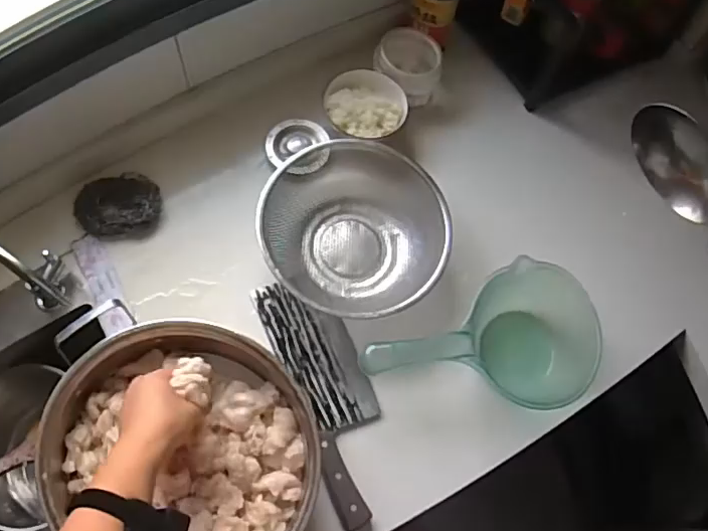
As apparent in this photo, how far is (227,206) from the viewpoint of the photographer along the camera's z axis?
787 millimetres

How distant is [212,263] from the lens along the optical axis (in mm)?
763

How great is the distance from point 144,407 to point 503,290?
429 mm

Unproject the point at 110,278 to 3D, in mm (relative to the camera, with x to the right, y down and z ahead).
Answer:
(-307, 13, 743)

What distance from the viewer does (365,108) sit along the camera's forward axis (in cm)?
79.4

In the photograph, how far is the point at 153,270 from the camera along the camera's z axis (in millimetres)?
752

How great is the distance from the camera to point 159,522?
477mm

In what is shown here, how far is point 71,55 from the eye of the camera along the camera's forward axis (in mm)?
621

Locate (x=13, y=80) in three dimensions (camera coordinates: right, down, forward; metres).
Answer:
(-0.358, -0.218, 0.587)

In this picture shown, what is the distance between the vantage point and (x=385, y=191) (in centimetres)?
79.5

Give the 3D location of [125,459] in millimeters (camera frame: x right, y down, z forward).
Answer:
(-192, 164, 482)

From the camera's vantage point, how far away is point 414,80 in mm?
836

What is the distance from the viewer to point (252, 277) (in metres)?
0.76
